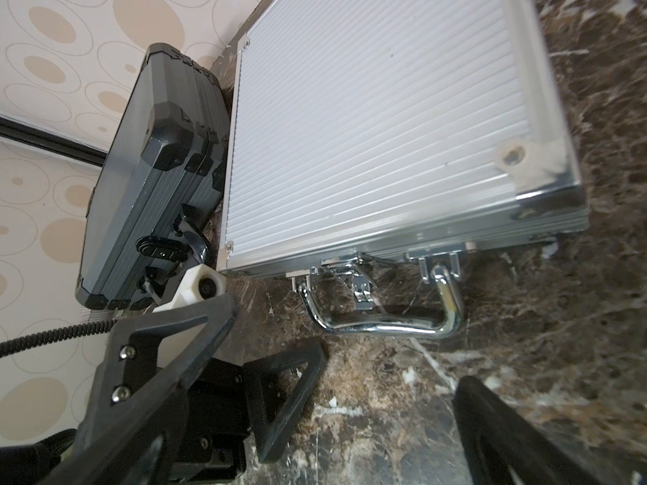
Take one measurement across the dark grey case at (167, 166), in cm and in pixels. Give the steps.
True size: about 36.0 cm
Edge pixels: (114, 308), (205, 69)
Size in pixels = sqrt((205 - 114)^2 + (308 - 69)^2) = 256 px
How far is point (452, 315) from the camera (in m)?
0.14
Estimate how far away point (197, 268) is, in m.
0.24
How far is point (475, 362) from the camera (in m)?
0.14
